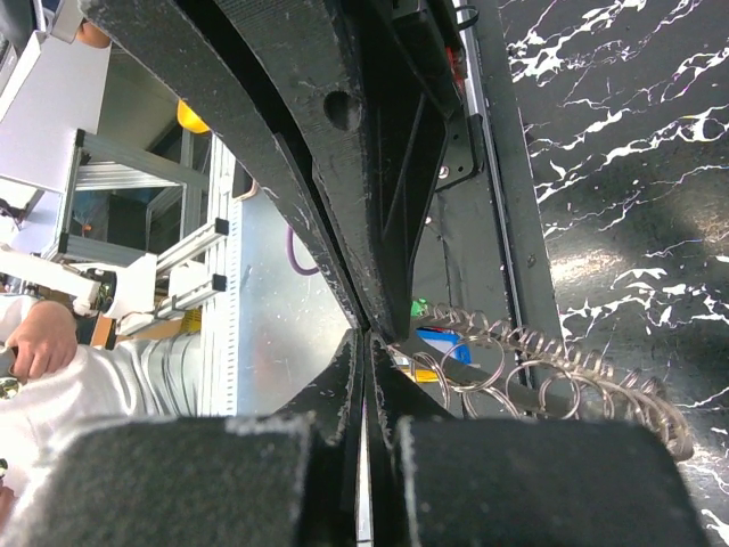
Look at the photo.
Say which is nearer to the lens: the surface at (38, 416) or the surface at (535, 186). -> Looking at the surface at (38, 416) and the surface at (535, 186), the camera sits closer to the surface at (535, 186).
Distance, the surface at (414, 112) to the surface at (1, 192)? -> Between the surface at (414, 112) and the surface at (1, 192), the distance is 259.7 centimetres.
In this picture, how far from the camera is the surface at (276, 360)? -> The surface at (276, 360) sits 64.2 centimetres from the camera.
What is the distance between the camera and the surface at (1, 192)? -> The surface at (1, 192) is at a depth of 204.8 centimetres.
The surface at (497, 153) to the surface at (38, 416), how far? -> The actual distance between the surface at (497, 153) and the surface at (38, 416) is close to 90.0 centimetres.
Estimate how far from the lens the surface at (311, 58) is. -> The surface at (311, 58) appears at a camera distance of 9.2 centimetres.
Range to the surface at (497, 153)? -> The distance from the camera to the surface at (497, 153) comes out to 46.3 centimetres.
